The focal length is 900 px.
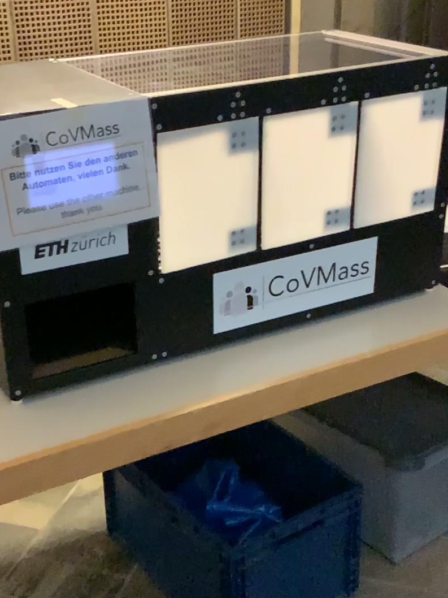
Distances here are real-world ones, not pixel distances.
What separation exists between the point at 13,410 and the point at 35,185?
0.41m

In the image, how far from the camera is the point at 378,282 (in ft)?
6.48

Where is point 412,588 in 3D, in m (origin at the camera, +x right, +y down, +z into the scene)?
(0.47, 0.72, 2.22)

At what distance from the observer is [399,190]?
6.25ft

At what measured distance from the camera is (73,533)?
2457 mm

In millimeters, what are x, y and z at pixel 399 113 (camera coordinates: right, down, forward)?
(352, -371, 1829)

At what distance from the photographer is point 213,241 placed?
1.72m

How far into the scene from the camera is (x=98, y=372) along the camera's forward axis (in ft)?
5.61

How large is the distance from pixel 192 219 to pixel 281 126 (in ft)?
0.80

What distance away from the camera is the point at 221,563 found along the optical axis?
199 cm

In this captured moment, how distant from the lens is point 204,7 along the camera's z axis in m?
2.86

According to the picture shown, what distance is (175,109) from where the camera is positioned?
1.59 meters

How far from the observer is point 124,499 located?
232 cm

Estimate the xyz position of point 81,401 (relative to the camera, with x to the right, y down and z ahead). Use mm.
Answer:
(-259, 187, 1632)
